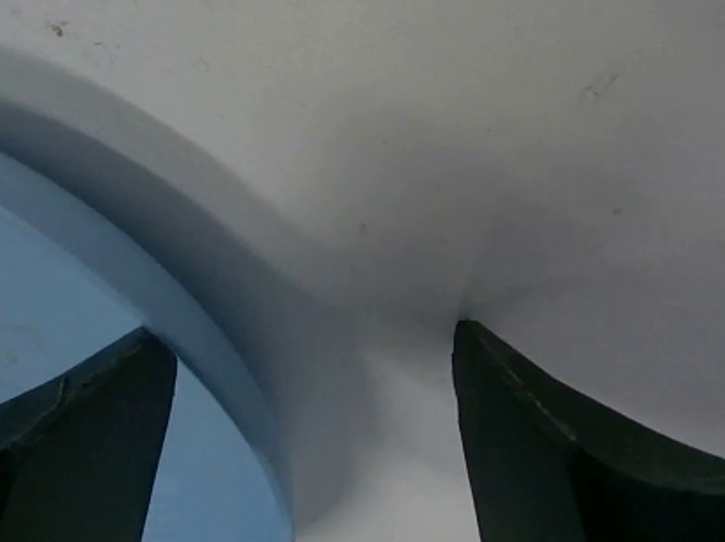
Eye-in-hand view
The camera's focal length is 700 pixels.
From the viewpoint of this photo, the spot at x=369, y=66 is 108 millimetres away.
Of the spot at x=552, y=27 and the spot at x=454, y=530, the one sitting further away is the spot at x=454, y=530.
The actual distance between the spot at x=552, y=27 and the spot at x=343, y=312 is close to 75 millimetres.
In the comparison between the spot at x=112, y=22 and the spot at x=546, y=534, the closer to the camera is the spot at x=546, y=534.
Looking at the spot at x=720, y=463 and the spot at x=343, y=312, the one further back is the spot at x=343, y=312.
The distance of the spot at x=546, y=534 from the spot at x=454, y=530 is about 123 millimetres.
